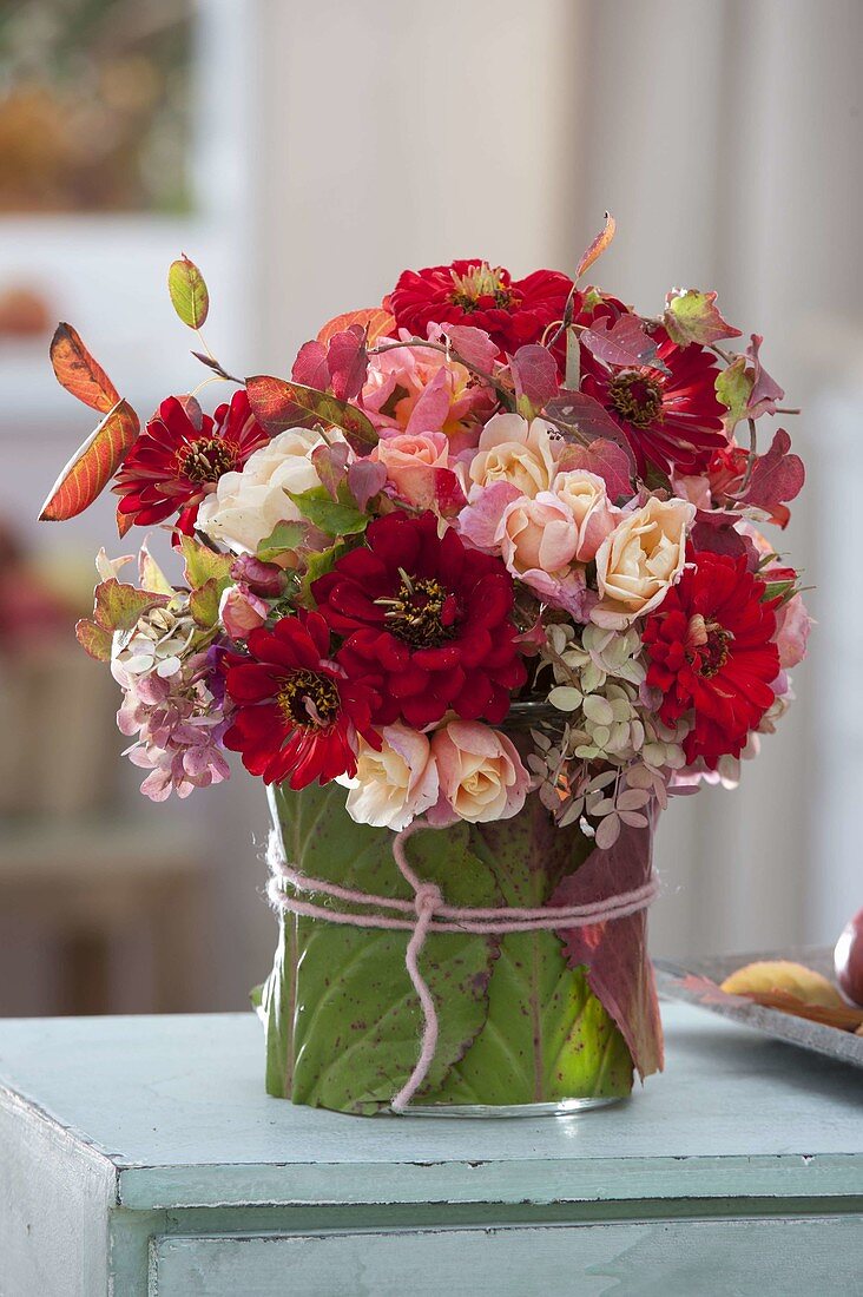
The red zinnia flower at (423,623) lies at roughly 86.9 cm from the camera.
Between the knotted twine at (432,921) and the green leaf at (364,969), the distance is 3.0 cm.
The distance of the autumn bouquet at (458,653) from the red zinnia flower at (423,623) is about 1.7 cm.
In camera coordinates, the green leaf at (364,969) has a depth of 92.4 cm.
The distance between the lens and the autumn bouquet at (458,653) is 86.1 cm.
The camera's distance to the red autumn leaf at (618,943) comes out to 93.9 cm.
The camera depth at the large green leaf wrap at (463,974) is 91.6 cm.
